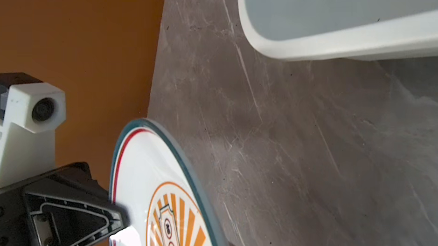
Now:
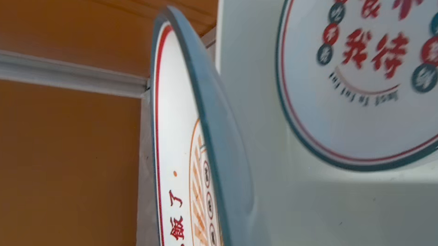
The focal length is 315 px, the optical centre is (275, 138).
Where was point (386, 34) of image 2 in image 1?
out of view
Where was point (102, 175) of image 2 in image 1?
[120, 42]
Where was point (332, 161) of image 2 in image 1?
out of view
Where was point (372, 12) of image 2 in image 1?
out of view
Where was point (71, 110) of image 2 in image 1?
out of view
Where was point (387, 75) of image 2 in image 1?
out of view
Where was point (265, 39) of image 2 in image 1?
out of view
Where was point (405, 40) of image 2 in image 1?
out of view
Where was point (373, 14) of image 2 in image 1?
out of view
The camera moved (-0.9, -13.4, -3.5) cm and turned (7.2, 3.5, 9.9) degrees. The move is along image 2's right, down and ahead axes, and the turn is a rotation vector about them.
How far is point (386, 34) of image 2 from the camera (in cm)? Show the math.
Same point in image 1: out of view, so can't triangulate
Depth ≈ 22.9 cm
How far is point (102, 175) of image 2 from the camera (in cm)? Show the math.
Same point in image 1: (120, 42)
Lens distortion: small, but non-square pixels can throw off triangulation
Depth ≈ 75.9 cm
